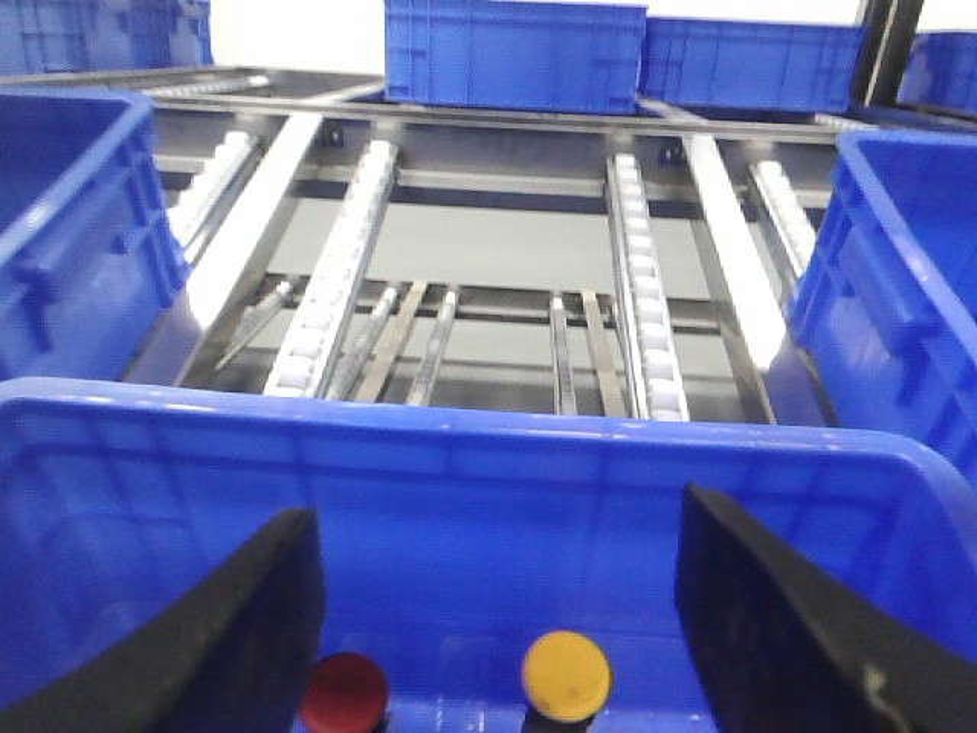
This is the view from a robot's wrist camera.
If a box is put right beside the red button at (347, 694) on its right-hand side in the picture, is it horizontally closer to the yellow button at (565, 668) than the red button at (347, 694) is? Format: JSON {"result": "yes"}
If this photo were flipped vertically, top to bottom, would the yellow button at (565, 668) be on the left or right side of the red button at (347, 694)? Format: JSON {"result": "right"}
